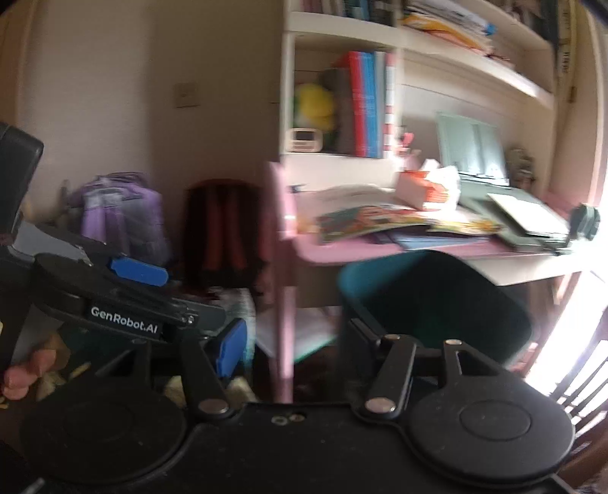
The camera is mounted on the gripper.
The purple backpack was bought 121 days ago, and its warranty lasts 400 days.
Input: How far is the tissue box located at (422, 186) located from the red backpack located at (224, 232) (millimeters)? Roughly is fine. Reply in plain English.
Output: The estimated distance from the red backpack located at (224, 232) to the tissue box located at (422, 186) is 593 millimeters.
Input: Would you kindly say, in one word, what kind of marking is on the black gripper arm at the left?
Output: Lettering
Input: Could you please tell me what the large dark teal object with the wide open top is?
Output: A bin or bucket
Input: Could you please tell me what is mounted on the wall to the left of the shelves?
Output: It looks like a light switch plate.
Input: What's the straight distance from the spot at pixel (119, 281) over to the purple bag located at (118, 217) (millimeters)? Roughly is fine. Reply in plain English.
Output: A straight line from the spot at pixel (119, 281) to the purple bag located at (118, 217) would be 673 millimeters long.
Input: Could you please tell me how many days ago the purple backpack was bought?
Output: The purple backpack was bought 121 days ago.
